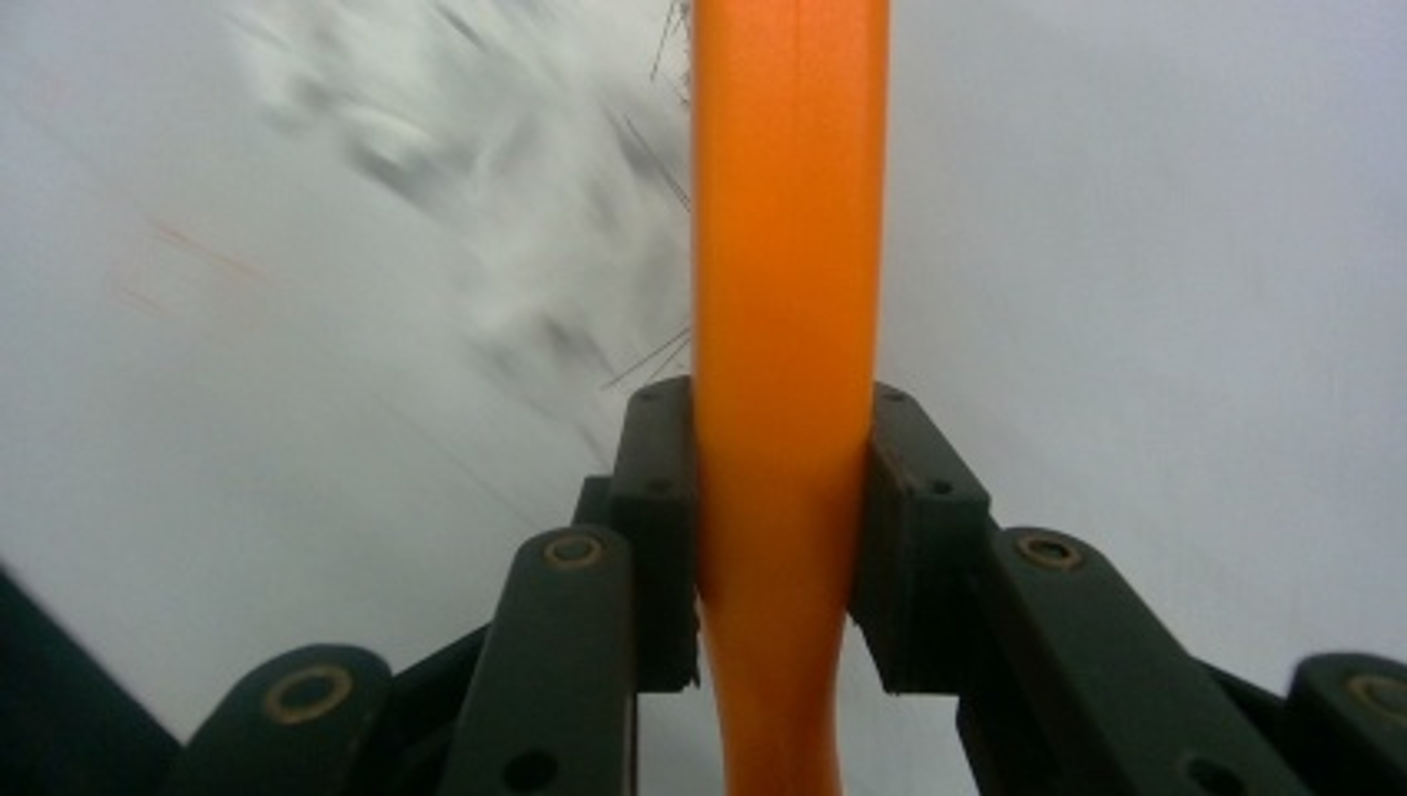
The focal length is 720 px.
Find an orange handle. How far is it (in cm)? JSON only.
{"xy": [788, 58], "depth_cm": 7.7}
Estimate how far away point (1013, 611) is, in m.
0.065
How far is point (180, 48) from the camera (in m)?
0.233
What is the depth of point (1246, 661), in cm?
16.8
